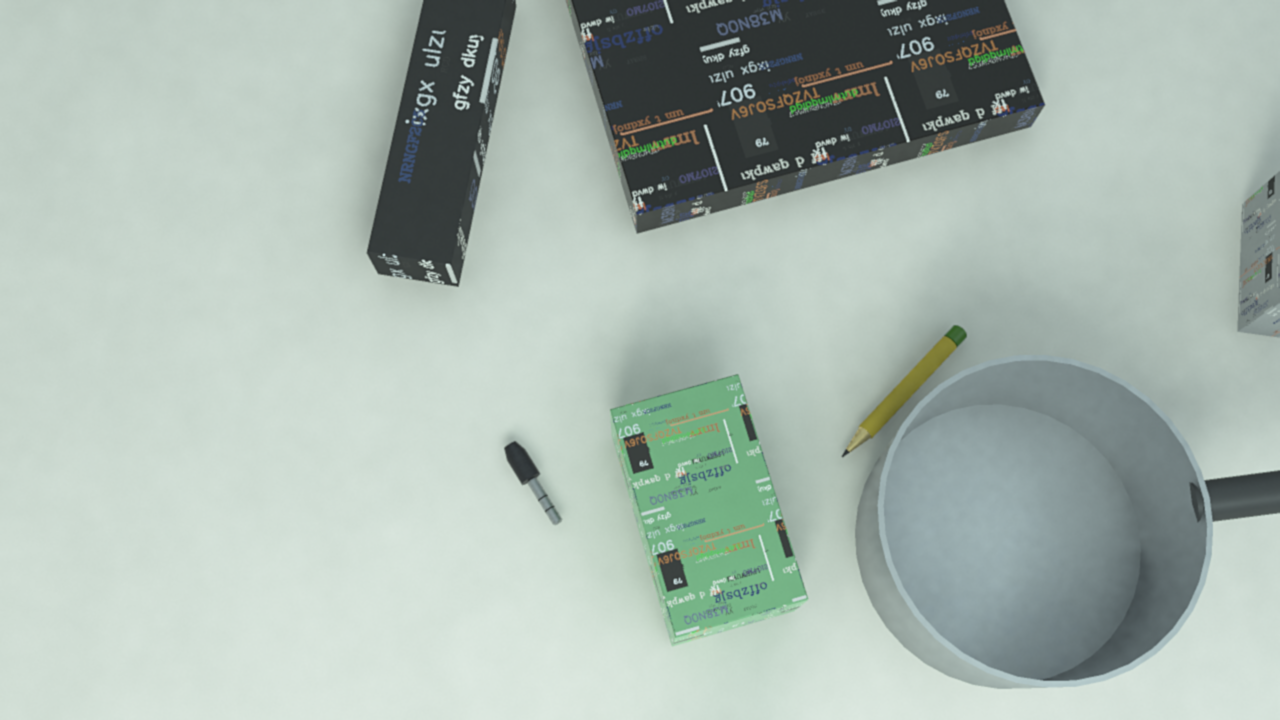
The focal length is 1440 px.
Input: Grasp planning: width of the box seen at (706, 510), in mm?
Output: 74 mm
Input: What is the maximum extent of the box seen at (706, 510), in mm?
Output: 128 mm
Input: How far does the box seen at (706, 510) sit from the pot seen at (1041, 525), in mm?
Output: 205 mm
